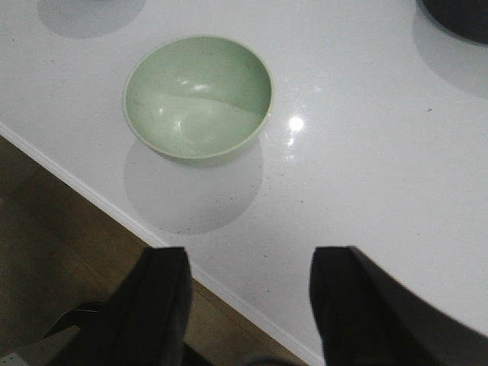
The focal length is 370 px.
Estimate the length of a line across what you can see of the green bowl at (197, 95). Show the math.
True size ~ 12.7 cm
Edge pixels: (124, 99), (271, 99)
Size in pixels = 271 - 124 = 147 px
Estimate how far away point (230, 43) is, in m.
0.350
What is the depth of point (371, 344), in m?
0.075
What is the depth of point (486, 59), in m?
0.418
